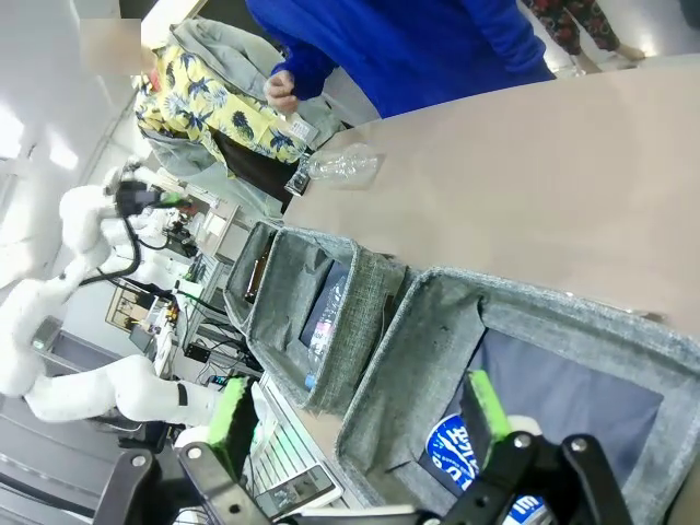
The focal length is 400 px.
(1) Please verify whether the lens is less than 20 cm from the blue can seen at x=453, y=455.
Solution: No.
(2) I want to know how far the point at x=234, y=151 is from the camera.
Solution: 117 cm.
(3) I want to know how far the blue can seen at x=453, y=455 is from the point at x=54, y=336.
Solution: 627 cm.
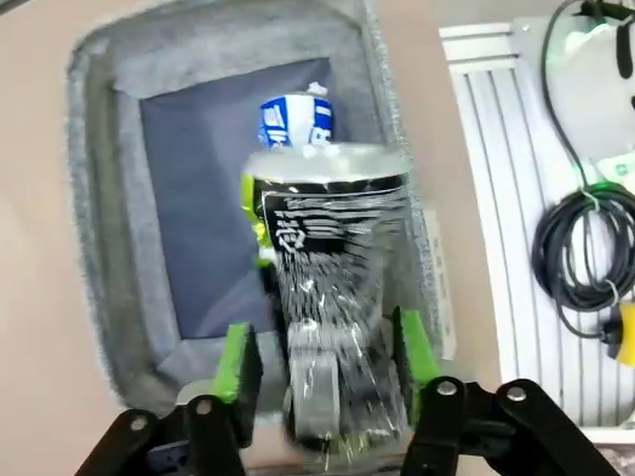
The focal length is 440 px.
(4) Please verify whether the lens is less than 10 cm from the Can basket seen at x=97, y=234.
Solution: No.
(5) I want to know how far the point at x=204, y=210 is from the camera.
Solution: 34 cm.
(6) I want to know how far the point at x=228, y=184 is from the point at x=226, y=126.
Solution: 5 cm.
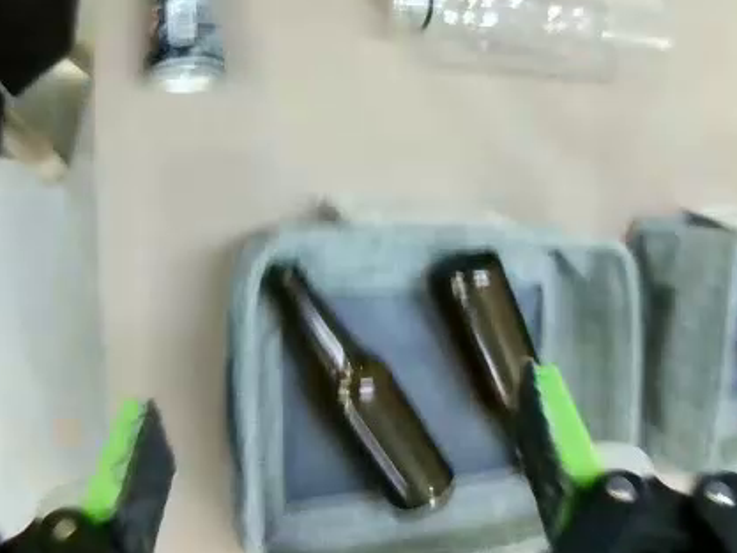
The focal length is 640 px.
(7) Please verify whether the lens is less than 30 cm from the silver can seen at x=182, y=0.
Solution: No.
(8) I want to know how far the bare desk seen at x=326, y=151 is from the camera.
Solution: 44 cm.
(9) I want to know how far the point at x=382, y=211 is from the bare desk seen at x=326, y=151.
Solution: 6 cm.
